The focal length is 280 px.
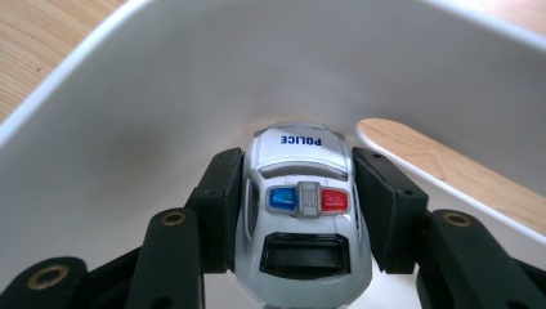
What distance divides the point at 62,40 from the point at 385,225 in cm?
25.9

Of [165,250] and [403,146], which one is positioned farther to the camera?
[403,146]

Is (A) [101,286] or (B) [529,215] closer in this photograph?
(A) [101,286]

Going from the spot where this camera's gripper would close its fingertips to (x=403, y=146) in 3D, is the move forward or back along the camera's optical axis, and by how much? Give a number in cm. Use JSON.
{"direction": "forward", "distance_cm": 8.2}

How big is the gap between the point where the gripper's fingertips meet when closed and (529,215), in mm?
178

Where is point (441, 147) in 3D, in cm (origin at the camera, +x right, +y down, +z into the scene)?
(11.8, -0.5, 19.4)

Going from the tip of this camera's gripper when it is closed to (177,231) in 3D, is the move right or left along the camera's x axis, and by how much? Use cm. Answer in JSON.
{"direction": "left", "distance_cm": 3.1}

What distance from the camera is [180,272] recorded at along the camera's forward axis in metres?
0.054

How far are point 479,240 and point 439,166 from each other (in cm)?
14.5

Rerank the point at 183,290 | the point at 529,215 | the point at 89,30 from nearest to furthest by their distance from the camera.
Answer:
the point at 183,290
the point at 529,215
the point at 89,30

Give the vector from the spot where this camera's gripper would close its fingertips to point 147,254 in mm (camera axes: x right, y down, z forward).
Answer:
(-35, 12, -54)

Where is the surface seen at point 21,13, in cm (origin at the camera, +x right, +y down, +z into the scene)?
(-19.7, -11.1, 21.9)

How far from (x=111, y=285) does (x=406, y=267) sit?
7.7 cm

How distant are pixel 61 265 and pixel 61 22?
236 mm

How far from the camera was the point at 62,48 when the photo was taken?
0.693 ft

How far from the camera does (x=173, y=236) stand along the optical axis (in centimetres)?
6.4

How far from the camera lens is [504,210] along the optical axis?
18.4 cm

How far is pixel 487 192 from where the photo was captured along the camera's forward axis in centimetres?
18.6

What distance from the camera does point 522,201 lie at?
18.5cm

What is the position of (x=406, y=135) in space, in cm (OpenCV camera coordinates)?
(9.4, -1.4, 19.6)

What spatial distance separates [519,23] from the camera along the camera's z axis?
217mm

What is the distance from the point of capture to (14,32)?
0.215 m

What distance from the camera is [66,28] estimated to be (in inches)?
8.48

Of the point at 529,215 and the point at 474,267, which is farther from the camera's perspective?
the point at 529,215

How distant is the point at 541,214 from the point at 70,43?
356mm

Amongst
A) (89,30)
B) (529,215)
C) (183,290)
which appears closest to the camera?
(183,290)
